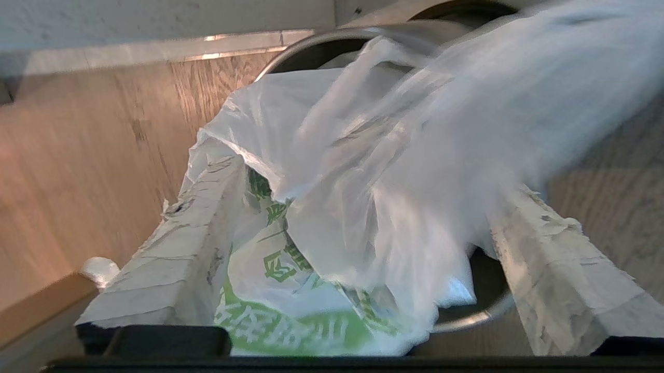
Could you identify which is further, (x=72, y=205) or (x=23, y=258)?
(x=23, y=258)

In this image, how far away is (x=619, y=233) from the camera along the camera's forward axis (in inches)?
15.80

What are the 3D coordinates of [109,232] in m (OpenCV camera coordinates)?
(-0.803, 0.157, 1.198)

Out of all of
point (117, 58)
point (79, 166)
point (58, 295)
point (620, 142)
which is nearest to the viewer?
point (620, 142)

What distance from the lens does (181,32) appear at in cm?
28.5

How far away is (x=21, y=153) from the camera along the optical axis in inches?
52.25

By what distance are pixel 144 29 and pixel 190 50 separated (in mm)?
432

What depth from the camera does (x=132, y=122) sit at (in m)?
0.838

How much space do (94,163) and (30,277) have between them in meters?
1.793

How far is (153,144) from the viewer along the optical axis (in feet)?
2.718

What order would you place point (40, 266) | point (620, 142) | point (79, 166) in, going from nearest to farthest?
point (620, 142), point (79, 166), point (40, 266)

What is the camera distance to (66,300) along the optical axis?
1.466 metres

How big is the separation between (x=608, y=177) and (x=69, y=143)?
53.70 inches

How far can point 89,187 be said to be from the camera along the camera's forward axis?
1.127 m

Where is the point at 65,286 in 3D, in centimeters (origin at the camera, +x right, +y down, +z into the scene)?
(-125.6, 45.8, 156.4)

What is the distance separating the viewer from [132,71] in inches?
30.05

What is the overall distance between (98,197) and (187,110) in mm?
655

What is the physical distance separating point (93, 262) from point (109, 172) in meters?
0.674

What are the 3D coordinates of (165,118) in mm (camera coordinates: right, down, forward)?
(-381, -163, 764)

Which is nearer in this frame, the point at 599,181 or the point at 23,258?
the point at 599,181

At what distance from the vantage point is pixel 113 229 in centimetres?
116.2

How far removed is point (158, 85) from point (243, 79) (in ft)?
0.836

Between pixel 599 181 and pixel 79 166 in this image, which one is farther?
pixel 79 166
